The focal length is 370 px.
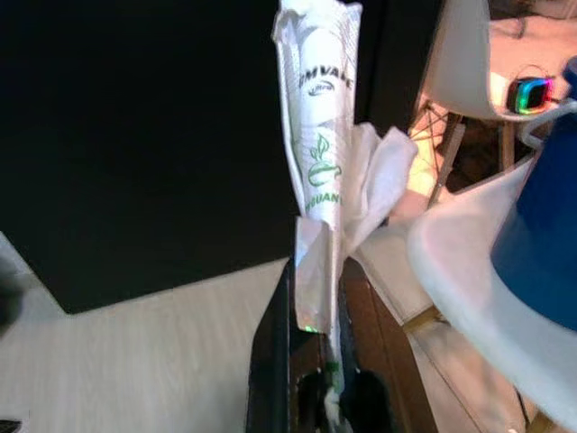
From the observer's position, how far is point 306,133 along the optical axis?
0.346 ft

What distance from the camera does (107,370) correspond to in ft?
2.860

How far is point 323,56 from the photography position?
0.359 ft

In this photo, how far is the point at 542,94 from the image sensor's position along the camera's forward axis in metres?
0.951

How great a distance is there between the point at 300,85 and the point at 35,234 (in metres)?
0.878

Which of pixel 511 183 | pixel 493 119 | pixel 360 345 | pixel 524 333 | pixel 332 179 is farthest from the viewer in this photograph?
pixel 493 119

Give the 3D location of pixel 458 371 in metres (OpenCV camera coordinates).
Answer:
(0.399, 0.370, 0.852)

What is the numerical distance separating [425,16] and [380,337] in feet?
2.999

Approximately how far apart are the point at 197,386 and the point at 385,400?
895 millimetres

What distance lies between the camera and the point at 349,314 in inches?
2.88

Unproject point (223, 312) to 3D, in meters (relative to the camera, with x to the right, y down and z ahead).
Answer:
(-0.171, 0.268, 0.983)

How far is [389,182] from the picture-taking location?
0.373 feet

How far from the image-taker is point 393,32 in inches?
31.37

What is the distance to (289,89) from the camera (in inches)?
4.53

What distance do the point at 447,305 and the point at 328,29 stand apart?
47.3 cm

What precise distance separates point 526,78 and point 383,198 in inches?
44.21

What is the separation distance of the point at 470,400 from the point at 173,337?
71.3 cm

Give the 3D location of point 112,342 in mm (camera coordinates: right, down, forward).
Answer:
(-439, 326, 921)

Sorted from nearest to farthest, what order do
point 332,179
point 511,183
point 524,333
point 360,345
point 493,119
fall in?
1. point 360,345
2. point 332,179
3. point 524,333
4. point 511,183
5. point 493,119

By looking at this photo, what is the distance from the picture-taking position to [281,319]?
7.2 centimetres

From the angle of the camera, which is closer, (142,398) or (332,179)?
(332,179)

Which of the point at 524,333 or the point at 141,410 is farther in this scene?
the point at 141,410

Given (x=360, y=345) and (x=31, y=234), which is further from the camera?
(x=31, y=234)
